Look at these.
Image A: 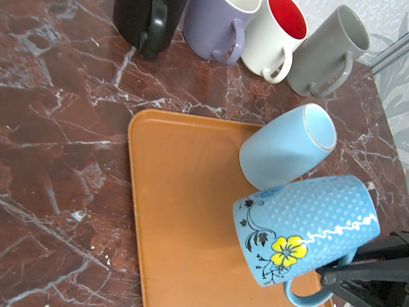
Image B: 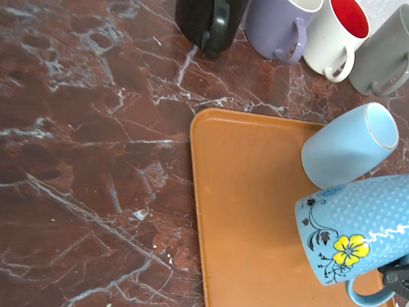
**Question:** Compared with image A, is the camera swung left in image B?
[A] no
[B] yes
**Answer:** B

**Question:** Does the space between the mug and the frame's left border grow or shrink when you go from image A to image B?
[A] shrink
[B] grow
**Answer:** B

